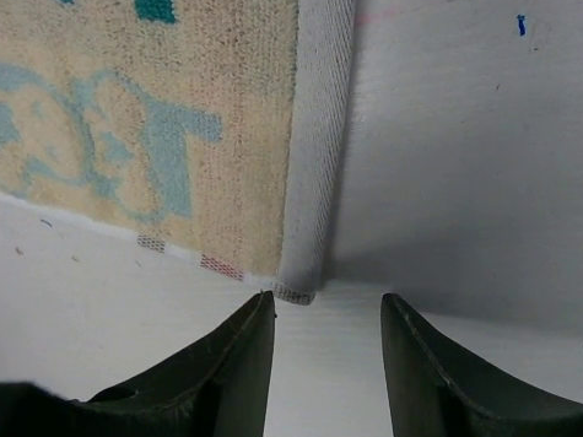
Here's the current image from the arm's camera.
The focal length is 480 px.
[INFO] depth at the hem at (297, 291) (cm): 16.1
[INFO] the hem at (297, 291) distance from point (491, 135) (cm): 8.0
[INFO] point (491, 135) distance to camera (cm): 11.1
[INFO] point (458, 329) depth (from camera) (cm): 14.5
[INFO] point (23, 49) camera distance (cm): 15.4
